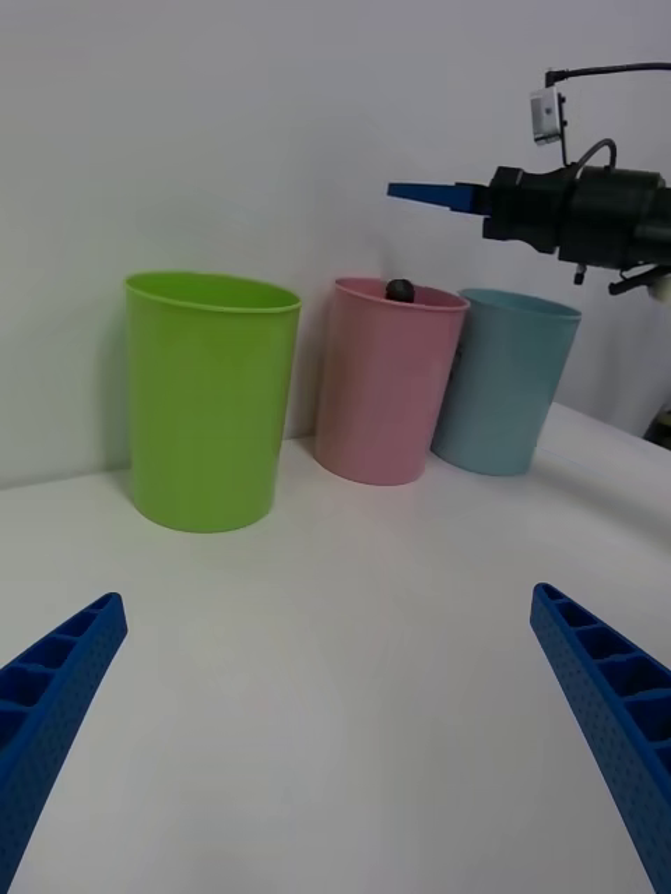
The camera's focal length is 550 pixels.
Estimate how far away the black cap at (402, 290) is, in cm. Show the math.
Physical size ≈ 3.1 cm
Edges: (385, 290), (414, 290)
Apparent size = 414 − 385 = 29 px
Depth = focal length × physical size / apparent size = 550 × 3.1 / 29 = 58.8 cm
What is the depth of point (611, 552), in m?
0.572
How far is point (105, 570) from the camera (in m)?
0.441
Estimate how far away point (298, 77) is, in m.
0.523
